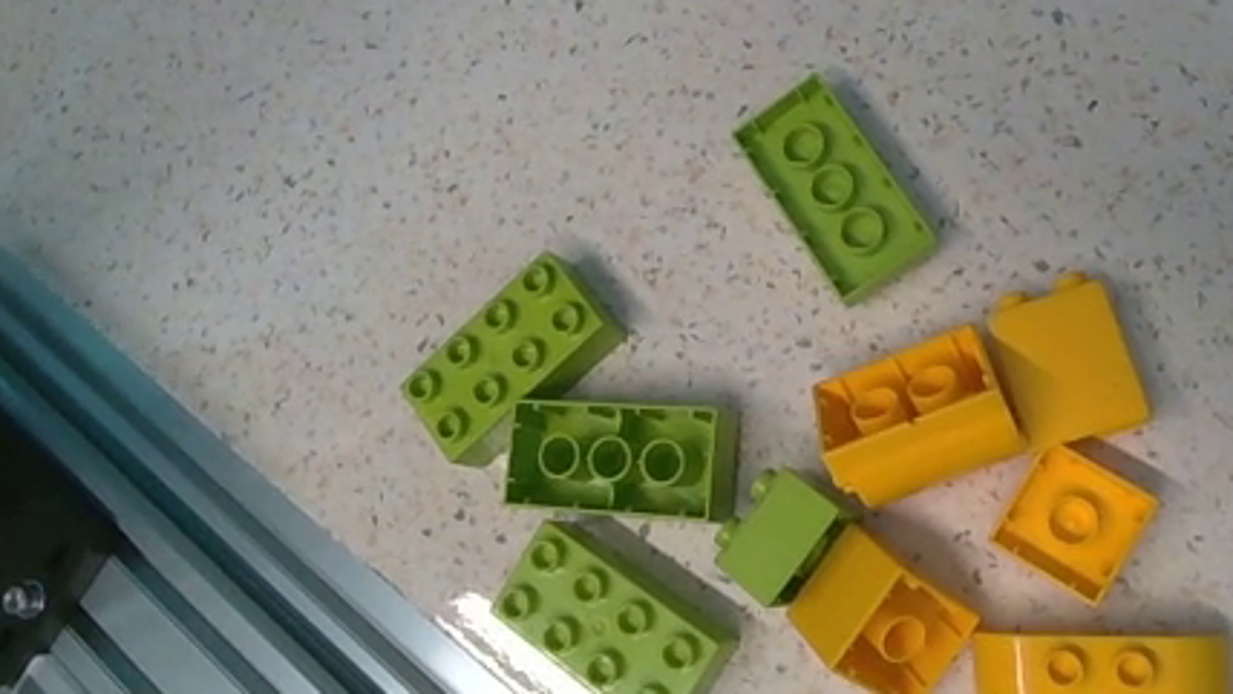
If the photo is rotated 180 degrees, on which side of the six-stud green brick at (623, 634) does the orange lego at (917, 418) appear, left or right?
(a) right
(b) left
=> b
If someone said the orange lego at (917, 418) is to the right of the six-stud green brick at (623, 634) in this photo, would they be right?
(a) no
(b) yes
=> b
